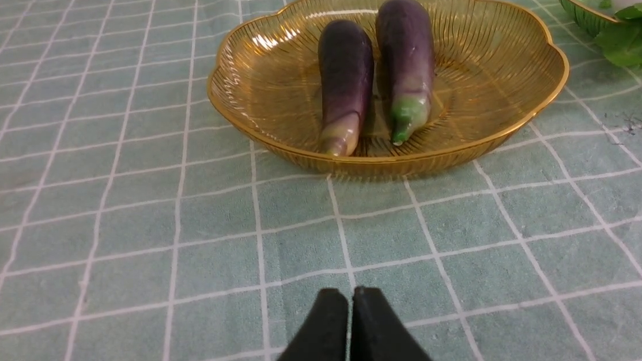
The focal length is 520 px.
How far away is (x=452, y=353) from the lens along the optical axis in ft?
0.768

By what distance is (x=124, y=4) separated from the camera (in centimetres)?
58.9

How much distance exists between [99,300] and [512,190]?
24.0 cm

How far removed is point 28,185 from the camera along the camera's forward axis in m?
0.356

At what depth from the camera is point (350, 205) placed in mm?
313

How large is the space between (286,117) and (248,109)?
2.8 cm

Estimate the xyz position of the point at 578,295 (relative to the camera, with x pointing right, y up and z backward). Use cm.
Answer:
(12.6, -5.7, -25.1)

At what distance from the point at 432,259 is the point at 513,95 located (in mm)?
161

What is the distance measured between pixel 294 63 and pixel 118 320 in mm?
250

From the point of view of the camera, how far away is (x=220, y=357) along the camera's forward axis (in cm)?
24.3

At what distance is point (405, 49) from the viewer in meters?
0.373

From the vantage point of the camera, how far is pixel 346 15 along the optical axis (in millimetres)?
443

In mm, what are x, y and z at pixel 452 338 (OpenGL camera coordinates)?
(61, -74, -240)

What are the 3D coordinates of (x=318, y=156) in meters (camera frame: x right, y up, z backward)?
(-0.001, 0.014, -0.297)

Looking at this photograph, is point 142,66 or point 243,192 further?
point 142,66

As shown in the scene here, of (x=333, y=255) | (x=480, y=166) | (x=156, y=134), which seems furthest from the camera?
(x=156, y=134)

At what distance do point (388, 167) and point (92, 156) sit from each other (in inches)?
8.46

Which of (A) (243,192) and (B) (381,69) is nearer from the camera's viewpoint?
(A) (243,192)

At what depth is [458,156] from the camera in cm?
30.2

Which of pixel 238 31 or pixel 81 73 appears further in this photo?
pixel 81 73

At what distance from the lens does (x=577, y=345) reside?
0.759ft

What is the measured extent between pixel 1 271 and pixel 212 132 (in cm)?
15.8

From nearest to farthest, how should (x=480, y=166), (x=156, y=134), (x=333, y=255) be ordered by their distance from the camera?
(x=333, y=255) → (x=480, y=166) → (x=156, y=134)
